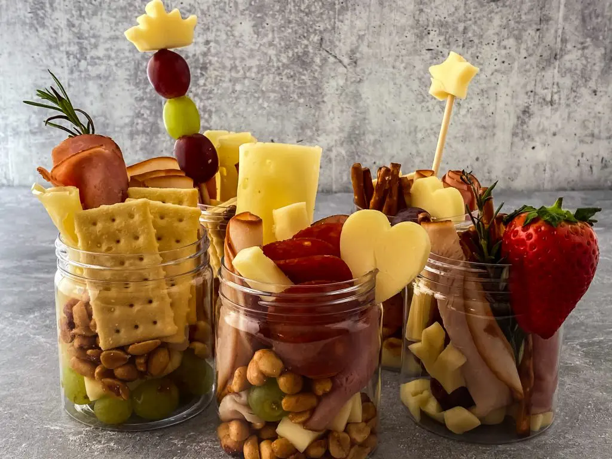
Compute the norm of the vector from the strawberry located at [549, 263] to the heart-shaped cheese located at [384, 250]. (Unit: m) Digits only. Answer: 0.070
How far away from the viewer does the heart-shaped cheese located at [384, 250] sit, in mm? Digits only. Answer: 424
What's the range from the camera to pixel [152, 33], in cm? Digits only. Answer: 49.3
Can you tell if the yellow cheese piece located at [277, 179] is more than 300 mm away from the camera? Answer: yes
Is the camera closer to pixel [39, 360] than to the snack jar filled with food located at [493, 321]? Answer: no
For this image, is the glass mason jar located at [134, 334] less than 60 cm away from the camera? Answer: yes
